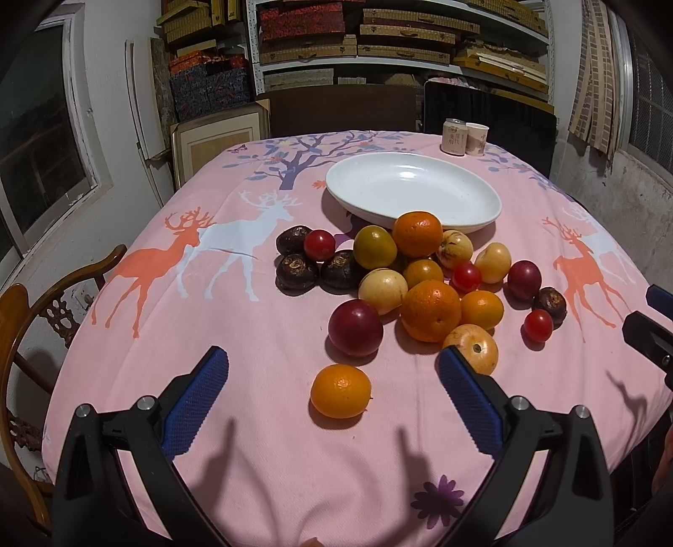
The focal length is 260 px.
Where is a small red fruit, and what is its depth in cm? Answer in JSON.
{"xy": [319, 244], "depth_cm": 22.9}
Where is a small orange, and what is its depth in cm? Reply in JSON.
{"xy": [431, 306], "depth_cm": 17.1}
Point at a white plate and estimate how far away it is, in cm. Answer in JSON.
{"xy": [379, 187], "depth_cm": 38.7}
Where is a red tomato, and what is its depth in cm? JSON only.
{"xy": [538, 323], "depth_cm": 16.8}
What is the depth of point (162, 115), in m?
1.13
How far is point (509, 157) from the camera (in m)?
0.55
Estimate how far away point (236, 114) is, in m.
1.18
